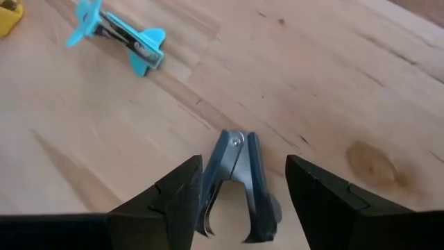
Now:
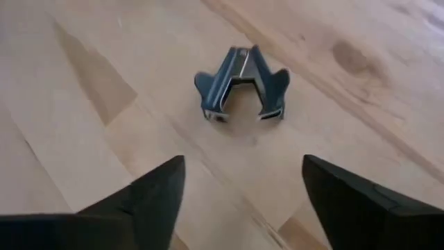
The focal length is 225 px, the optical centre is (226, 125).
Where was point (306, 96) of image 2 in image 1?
hidden
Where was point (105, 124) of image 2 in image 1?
hidden
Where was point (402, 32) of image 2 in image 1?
out of view
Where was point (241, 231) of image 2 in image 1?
out of view
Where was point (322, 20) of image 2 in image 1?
[330, 110]
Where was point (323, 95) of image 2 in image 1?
hidden
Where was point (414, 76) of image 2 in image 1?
out of view
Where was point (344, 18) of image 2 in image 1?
[361, 104]
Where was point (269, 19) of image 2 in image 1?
[258, 114]
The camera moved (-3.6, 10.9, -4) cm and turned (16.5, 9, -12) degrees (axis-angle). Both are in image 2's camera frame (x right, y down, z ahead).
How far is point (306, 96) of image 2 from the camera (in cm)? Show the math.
Match in image 1: hidden, so can't triangulate
Depth ~ 14.5 cm
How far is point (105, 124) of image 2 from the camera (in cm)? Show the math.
Match in image 1: hidden, so can't triangulate
Depth ~ 16.1 cm
